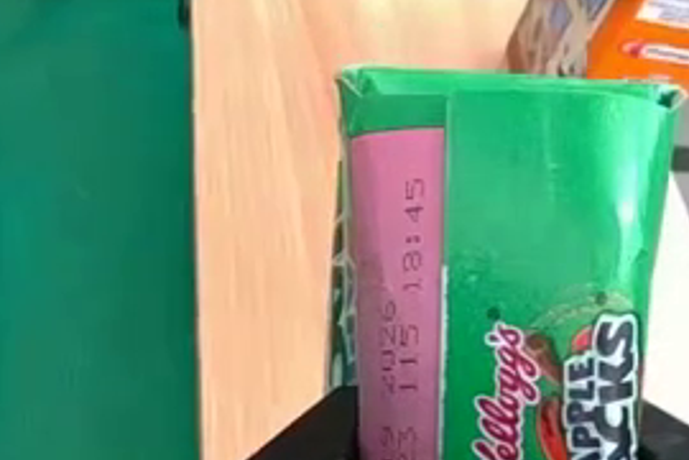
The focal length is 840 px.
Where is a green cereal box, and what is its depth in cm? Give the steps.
Position in the image: (506, 167)
Endpoints: (361, 410), (636, 420)
Apparent size = √((636 − 361)² + (420 − 410)²) = 275 px
Actual size ≈ 3.0 cm
Depth = focal length × actual size / apparent size = 840 × 3.0 / 275 = 9.2 cm
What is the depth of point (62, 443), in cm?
27.1
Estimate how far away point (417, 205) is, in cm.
9.0
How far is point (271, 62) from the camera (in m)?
0.324
